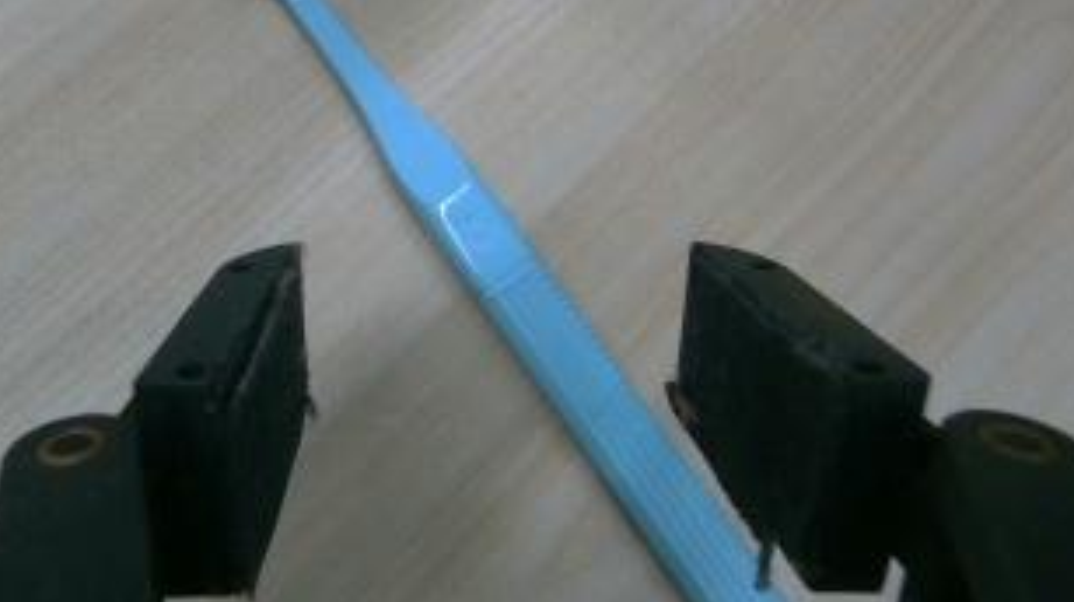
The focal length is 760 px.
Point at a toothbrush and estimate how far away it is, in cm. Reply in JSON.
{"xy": [701, 551], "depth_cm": 11.9}
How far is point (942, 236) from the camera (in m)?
0.138
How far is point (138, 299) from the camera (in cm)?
12.8
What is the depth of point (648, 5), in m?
0.147
